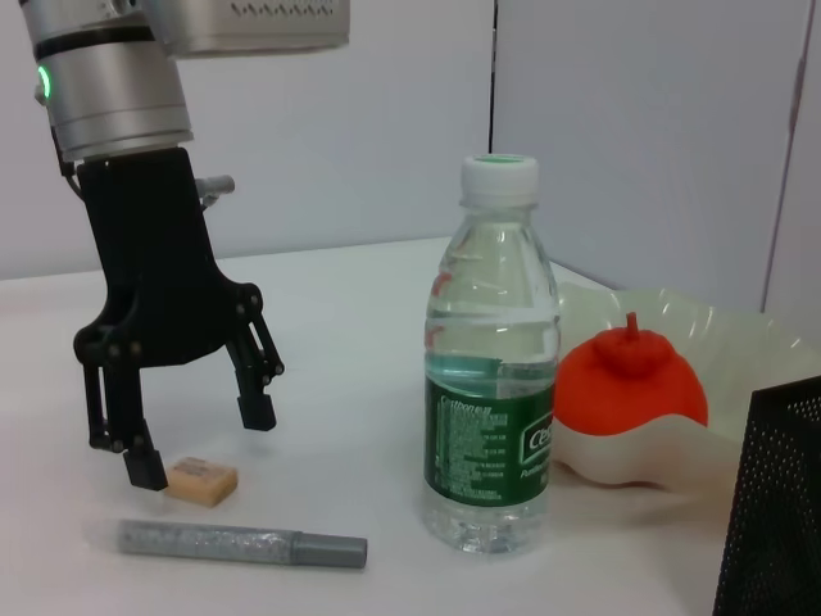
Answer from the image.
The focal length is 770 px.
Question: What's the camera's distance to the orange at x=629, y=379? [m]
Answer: About 0.417 m

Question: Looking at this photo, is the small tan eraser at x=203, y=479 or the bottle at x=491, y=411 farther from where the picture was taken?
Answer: The small tan eraser

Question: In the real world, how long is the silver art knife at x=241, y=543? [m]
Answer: About 0.113 m

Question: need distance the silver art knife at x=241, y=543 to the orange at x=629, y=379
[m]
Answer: About 0.214 m

